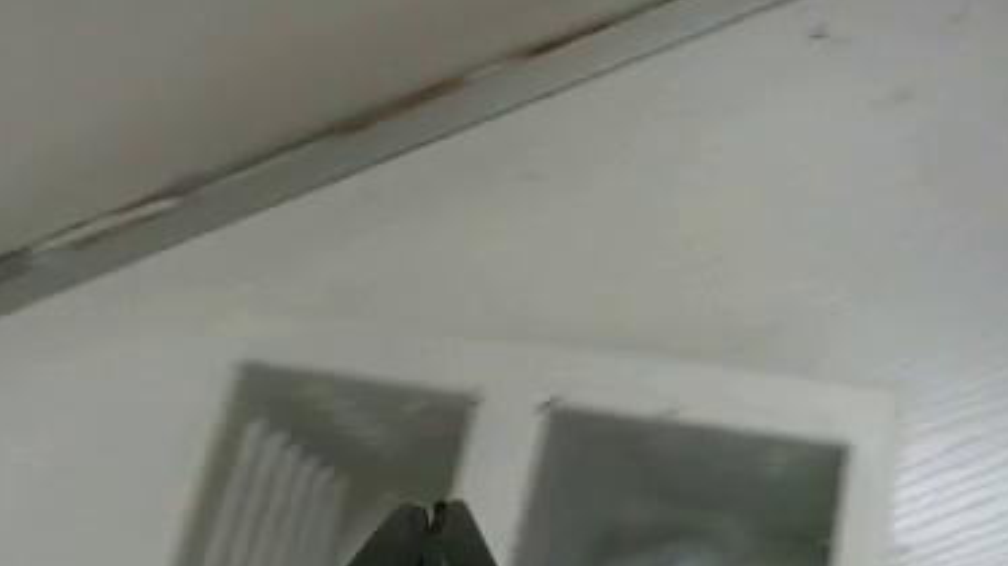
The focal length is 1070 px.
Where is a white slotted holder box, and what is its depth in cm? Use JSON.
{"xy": [586, 459], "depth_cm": 29.5}
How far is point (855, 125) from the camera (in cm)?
41.3
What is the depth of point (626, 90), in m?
0.451
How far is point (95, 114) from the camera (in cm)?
46.6
